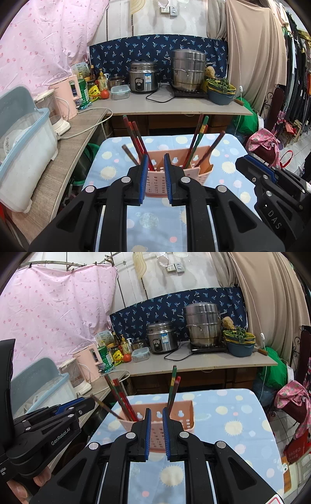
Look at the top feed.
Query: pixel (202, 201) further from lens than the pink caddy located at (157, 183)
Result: Nope.
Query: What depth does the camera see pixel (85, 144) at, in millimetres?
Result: The camera is 436 millimetres from pixel (85, 144).
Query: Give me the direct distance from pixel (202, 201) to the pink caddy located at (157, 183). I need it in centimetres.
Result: They're about 23.6 centimetres apart.
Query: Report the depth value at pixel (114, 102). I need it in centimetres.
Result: Somewhere near 83.5 centimetres.
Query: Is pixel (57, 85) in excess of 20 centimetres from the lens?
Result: Yep.
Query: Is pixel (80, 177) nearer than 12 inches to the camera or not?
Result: Nope.
